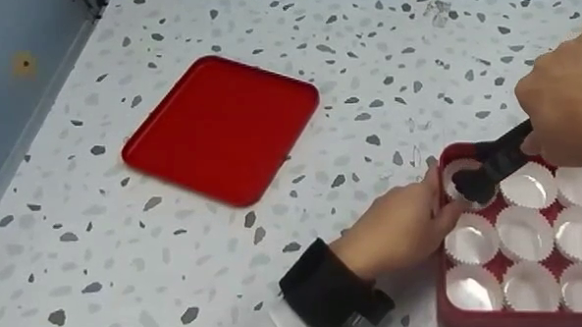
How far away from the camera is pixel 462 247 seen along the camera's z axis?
51.8cm

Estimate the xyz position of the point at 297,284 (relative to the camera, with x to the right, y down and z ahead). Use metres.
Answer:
(0.006, 0.096, 0.425)

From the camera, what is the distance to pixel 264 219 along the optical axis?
0.59 metres

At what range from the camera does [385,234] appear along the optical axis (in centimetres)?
42.5

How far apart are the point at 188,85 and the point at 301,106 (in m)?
0.15

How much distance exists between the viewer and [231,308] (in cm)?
54.4

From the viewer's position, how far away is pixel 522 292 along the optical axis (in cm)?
47.9

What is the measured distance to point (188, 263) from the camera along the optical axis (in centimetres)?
58.4

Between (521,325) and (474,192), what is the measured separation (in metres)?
0.13

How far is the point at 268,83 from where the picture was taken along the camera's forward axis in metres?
0.70

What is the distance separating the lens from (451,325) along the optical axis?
479 millimetres

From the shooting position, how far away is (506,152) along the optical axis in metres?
0.43

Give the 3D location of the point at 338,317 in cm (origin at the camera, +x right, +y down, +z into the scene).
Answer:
(3.8, 12.3, 41.8)

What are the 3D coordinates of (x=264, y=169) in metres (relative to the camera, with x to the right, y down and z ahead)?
(-0.029, 0.007, 0.627)
